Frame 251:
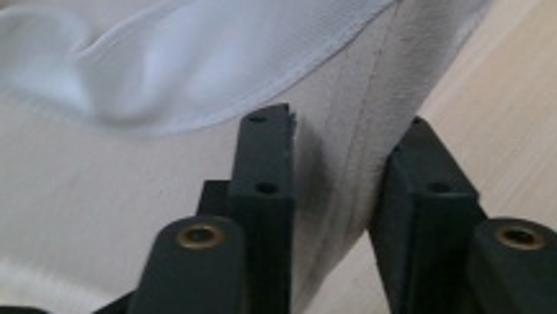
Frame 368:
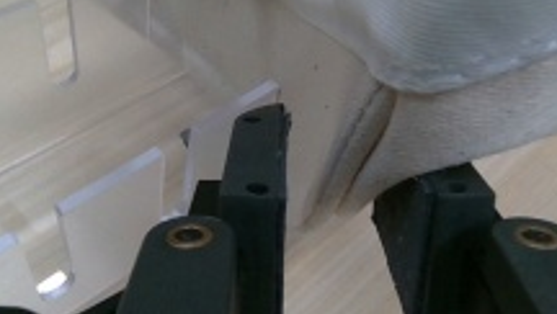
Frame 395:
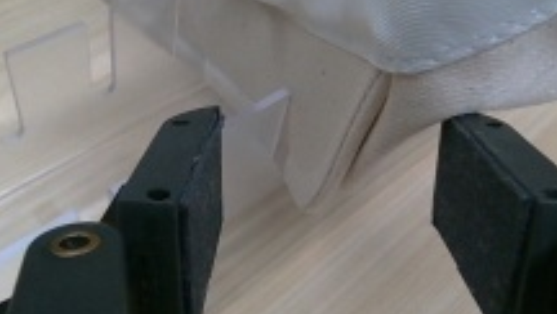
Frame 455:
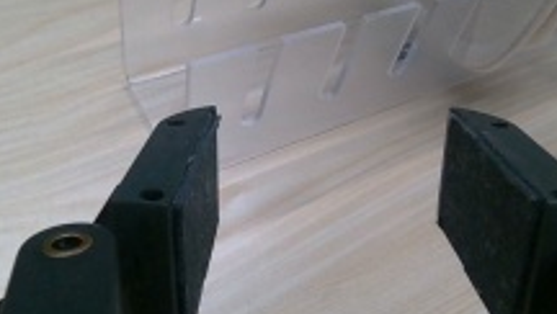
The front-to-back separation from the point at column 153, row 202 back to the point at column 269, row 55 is 12 centimeters.
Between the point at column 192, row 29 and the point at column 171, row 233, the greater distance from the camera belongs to the point at column 192, row 29.
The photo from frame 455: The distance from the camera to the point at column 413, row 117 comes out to 28 centimeters.
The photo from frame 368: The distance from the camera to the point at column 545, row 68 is 9 centimeters.
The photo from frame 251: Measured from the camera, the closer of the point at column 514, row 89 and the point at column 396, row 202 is the point at column 396, row 202.
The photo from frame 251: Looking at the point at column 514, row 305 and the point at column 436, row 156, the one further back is the point at column 436, row 156.
